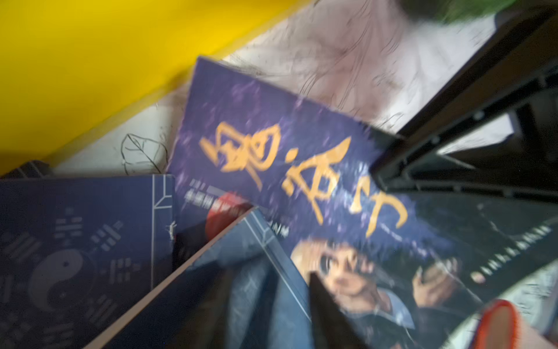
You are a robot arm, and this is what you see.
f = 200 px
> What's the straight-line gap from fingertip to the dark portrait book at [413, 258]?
0.10 m.
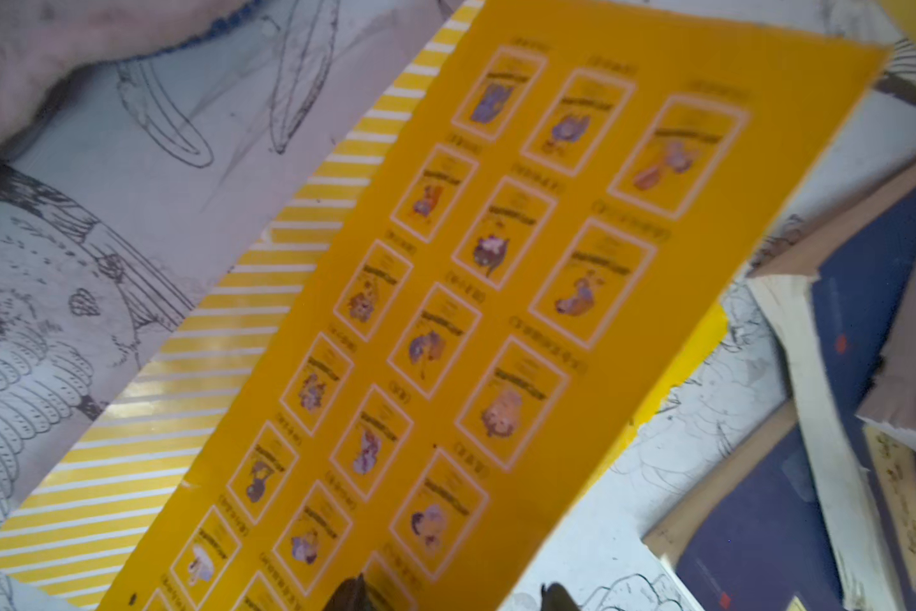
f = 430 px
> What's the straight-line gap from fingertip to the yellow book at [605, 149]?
0.10 m.
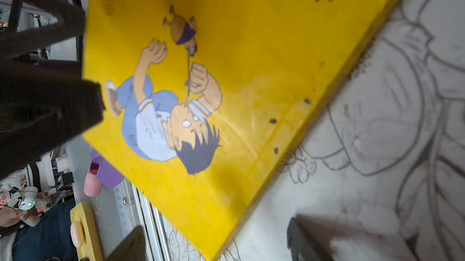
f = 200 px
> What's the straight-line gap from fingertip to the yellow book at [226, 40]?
0.09 m.
